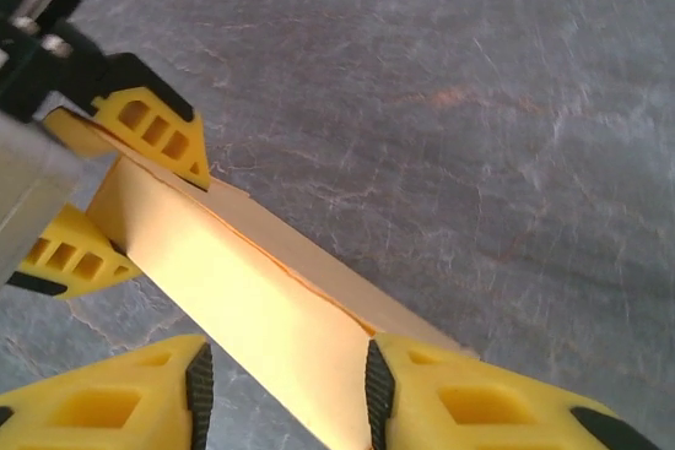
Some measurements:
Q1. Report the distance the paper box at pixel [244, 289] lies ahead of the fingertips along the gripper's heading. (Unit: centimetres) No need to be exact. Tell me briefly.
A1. It's 6 cm.

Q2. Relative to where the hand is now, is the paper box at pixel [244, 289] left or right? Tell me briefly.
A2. Left, that's it.

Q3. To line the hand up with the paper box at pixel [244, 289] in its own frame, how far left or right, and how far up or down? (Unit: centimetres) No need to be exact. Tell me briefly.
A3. You'd move 1 cm to the left and 3 cm down.

